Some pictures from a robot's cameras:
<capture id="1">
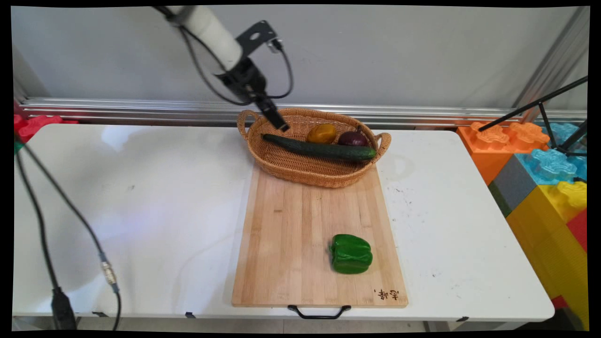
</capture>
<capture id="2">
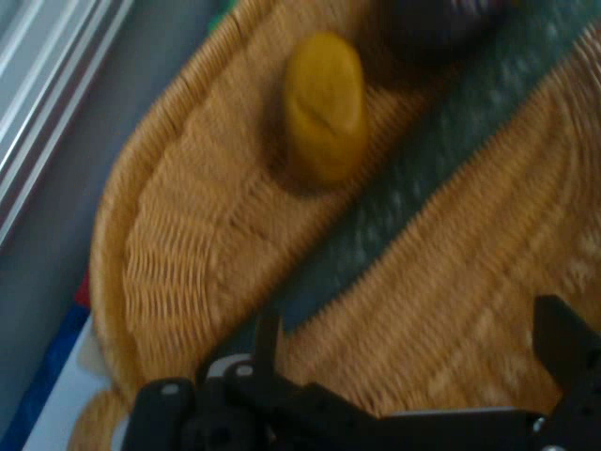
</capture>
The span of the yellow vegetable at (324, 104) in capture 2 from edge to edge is 5 cm.
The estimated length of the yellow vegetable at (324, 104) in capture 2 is 9 cm.
